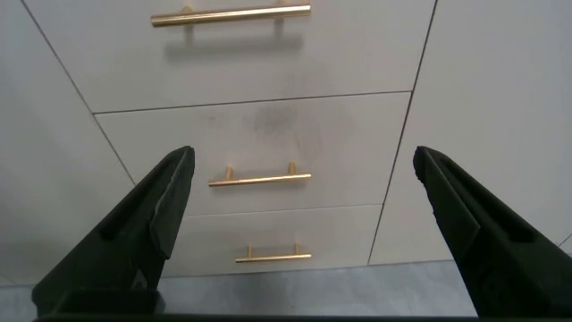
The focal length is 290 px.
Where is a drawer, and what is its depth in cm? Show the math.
Location: (344, 50)
Edge pixels: (58, 56), (419, 56)
Size in pixels = 419 - 58 = 361 px
Physical size: about 38.3 cm
Distance from the camera = focal length * physical size / size in pixels = 290 * 38.3 / 361 = 30.8 cm
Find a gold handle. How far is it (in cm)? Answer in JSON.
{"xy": [297, 256], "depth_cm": 58.7}
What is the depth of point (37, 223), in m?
0.52
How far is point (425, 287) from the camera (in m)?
0.70
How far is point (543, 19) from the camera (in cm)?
30.0
